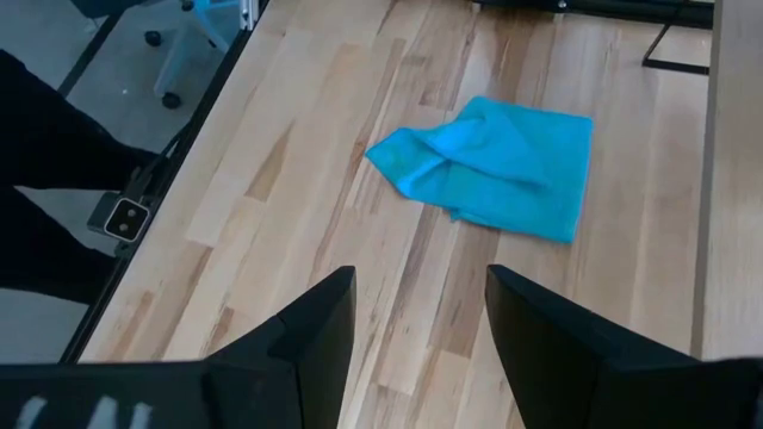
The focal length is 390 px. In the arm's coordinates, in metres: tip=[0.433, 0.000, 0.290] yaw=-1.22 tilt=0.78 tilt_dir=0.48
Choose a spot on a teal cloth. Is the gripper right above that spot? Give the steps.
Teal cloth: pixel (489, 161)
Going straight down, the gripper lands at: (437, 352)
Offset right in the image ≈ 0.064 m
Offset up in the image ≈ 0.194 m
Image right, in the arm's axes = (cos(yaw), sin(yaw)) = (cos(-1.22), sin(-1.22)) = (0.344, -0.939)
Image up, in the arm's axes = (-sin(yaw), cos(yaw)) = (0.939, 0.344)
Move = offset right × image right + offset up × image up = 0.064 × (0.344, -0.939) + 0.194 × (0.939, 0.344) = (0.204, 0.007) m
New position = tip + move = (0.433, 0.000) + (0.204, 0.007) = (0.637, 0.007) m
Distance to move = √(0.204² + 0.007²) = 0.204 m
Lined up (within 0.02 m)? 0.204 ≥ 0.02, so no
